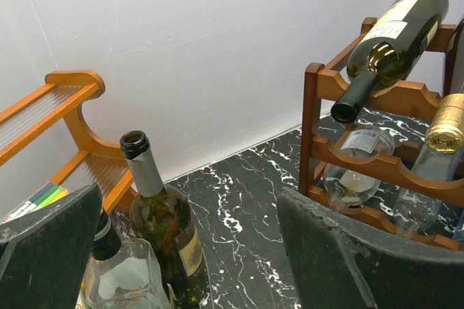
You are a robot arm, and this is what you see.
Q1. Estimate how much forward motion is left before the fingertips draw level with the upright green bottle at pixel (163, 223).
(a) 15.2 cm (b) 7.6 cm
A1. b

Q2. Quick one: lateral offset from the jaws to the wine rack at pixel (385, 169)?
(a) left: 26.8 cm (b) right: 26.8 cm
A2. b

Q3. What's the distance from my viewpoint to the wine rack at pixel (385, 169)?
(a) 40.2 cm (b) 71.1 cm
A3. a

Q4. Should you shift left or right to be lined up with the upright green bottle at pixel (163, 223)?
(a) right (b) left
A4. b

